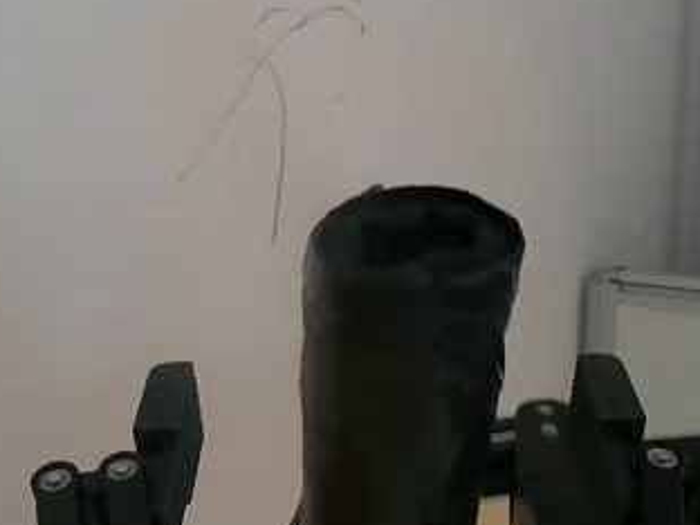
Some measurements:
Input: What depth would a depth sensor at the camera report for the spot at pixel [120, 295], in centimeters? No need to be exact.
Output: 45 cm.
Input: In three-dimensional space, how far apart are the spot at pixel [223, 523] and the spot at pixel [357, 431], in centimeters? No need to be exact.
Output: 41 cm.
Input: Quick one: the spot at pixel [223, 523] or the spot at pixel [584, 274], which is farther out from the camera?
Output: The spot at pixel [584, 274].
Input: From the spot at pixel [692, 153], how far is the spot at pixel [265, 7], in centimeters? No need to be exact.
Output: 68 cm.
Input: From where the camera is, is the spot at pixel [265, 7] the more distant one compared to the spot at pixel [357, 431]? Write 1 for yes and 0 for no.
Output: 1
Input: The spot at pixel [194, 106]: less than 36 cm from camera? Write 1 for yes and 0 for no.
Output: 0
